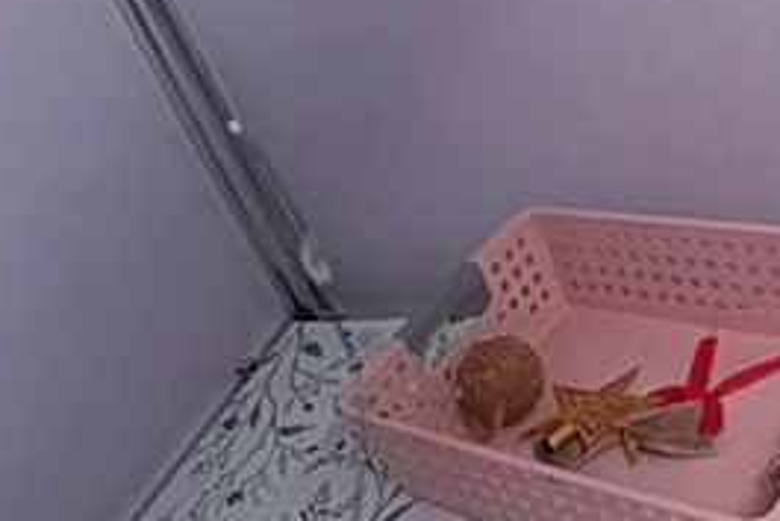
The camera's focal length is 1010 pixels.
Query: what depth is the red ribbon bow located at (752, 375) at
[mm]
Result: 578
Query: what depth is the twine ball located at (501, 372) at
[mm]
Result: 619
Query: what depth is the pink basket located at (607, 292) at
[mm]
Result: 682
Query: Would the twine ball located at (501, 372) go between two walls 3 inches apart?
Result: Yes
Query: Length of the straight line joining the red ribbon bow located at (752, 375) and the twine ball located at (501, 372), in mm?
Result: 155
